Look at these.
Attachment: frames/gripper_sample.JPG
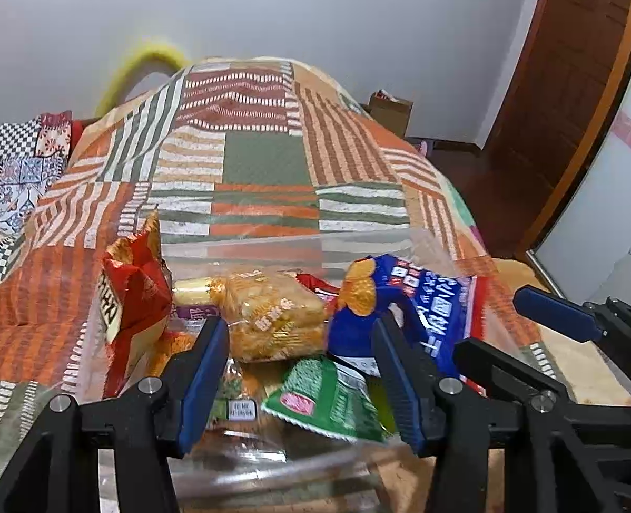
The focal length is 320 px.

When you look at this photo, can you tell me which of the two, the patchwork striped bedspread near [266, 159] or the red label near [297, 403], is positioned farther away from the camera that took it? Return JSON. {"result": "patchwork striped bedspread"}
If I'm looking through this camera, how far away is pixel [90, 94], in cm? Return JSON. {"result_cm": 103.9}
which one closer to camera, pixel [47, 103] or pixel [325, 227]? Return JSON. {"result": "pixel [325, 227]"}
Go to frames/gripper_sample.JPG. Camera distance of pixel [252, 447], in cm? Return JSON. {"result_cm": 12.5}
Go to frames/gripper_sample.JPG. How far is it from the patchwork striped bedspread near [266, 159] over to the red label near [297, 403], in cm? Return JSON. {"result_cm": 33.7}
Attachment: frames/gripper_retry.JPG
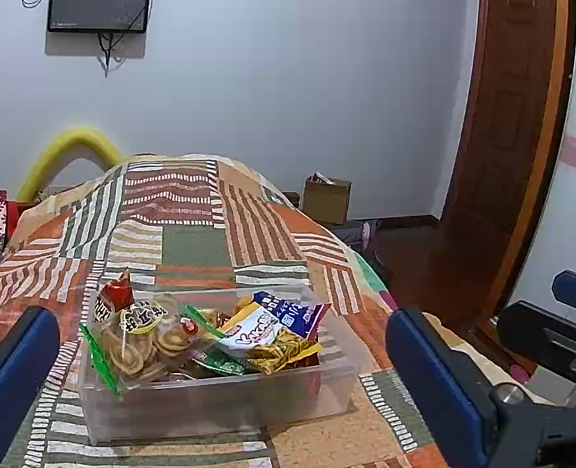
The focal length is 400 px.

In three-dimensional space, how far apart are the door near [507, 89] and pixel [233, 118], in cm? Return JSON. {"result_cm": 155.8}
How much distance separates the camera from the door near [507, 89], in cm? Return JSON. {"result_cm": 191.1}
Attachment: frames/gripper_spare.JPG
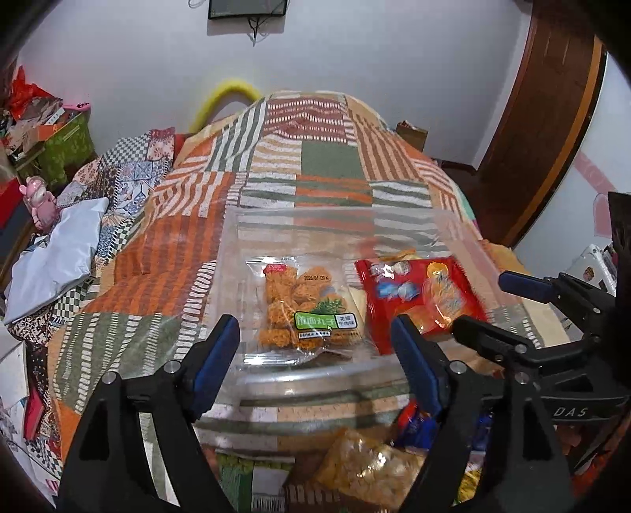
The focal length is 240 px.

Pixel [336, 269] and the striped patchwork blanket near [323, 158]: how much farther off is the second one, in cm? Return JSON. {"result_cm": 13.4}
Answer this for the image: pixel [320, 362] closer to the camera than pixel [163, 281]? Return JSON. {"result": true}
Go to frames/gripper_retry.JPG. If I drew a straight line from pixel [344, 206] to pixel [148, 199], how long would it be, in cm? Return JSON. {"result_cm": 115.9}
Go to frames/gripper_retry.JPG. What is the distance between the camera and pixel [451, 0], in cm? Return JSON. {"result_cm": 194.6}
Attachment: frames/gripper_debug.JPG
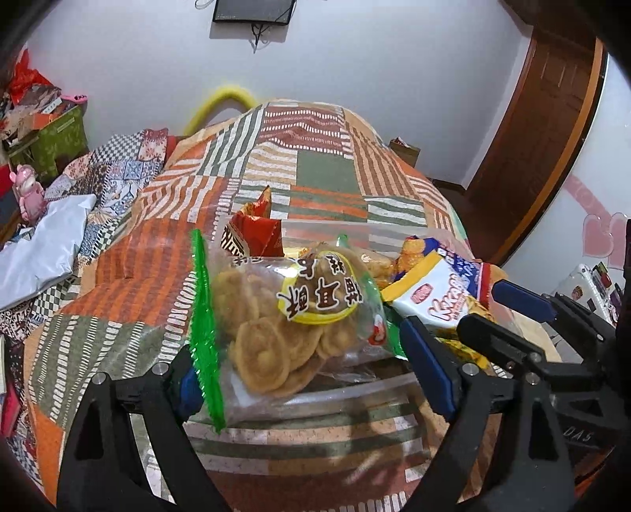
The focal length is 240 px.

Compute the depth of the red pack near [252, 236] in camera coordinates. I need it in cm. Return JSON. {"result_cm": 13.0}
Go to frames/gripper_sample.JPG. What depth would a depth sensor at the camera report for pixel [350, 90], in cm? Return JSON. {"result_cm": 152.6}
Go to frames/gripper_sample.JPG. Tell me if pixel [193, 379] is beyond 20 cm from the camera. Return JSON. {"result": false}
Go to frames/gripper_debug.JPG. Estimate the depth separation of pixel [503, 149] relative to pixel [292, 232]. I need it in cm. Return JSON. {"result_cm": 118.8}
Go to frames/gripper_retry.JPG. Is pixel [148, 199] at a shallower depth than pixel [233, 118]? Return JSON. {"result": true}
